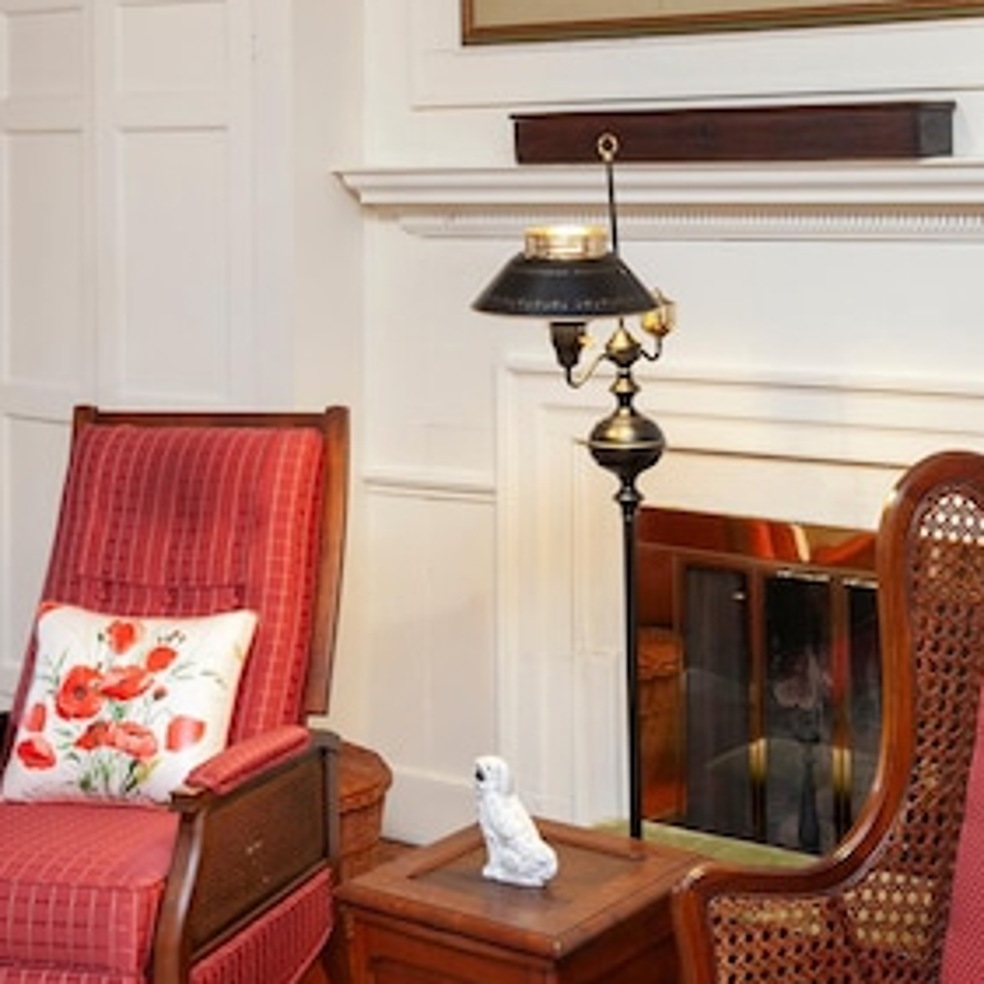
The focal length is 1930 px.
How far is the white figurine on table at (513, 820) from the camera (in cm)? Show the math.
Endpoints: (501, 757), (513, 886)
Actual size ≈ 18.0 cm
Apparent size = √((513 - 501)² + (886 - 757)²) = 130 px
Distance = focal length · actual size / apparent size = 1930 · 18.0 / 130 = 267.2 cm
